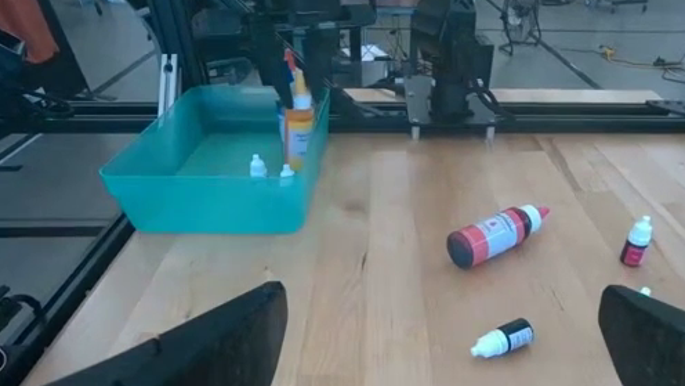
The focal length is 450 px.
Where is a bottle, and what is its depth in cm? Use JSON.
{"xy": [490, 237], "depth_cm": 40.0}
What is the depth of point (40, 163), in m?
2.263
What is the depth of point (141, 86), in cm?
306.4
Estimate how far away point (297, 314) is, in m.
0.357
